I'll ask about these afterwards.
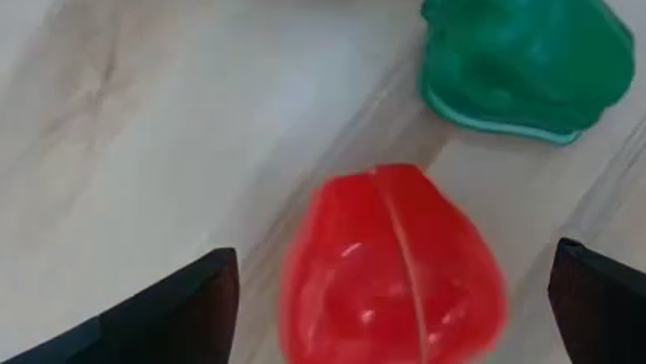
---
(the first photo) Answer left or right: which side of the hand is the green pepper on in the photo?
right

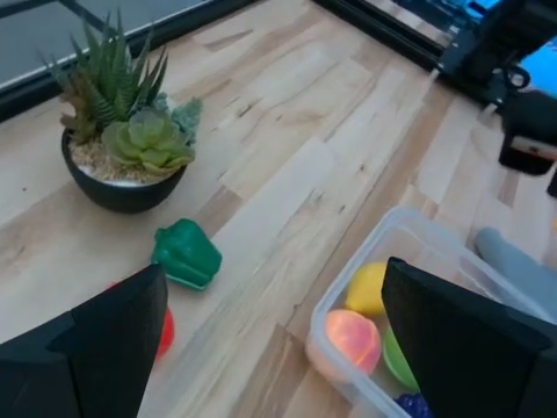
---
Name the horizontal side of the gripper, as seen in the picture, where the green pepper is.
left

